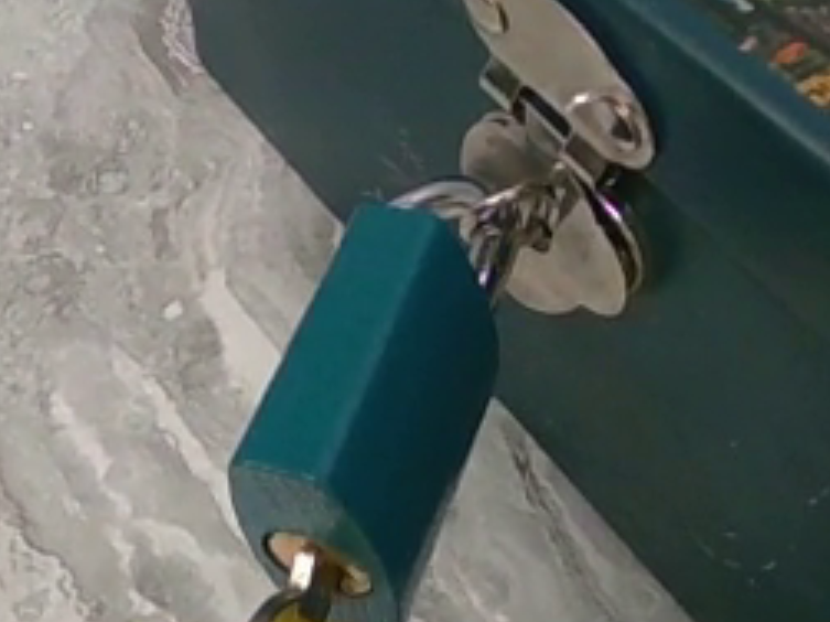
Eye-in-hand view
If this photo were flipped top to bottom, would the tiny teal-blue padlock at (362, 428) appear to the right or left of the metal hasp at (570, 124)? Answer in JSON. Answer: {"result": "left"}
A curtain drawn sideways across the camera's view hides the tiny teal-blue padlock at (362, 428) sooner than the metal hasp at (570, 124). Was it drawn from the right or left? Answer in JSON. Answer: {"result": "left"}
